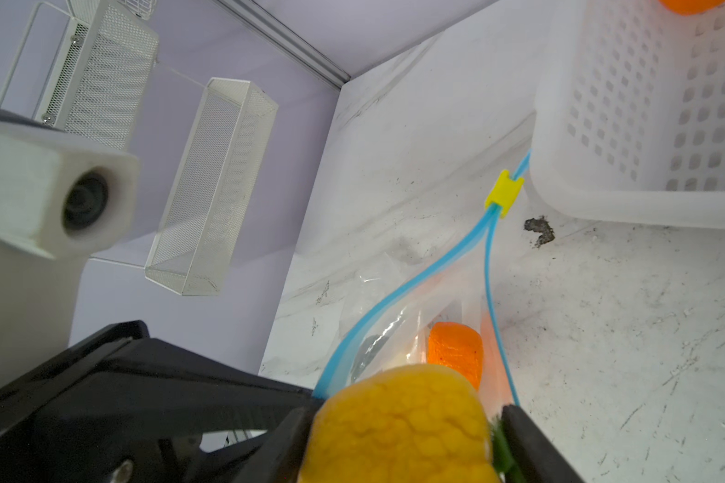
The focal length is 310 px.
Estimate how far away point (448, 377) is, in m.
0.08
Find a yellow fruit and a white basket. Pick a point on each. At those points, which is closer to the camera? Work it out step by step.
Yellow fruit: at (398, 468), depth ≈ 6.6 cm
White basket: at (196, 189), depth ≈ 55.8 cm
Comparison: 6.6 < 55.8
Closer to the camera: yellow fruit
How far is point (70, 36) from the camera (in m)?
0.45
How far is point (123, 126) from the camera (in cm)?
42.1
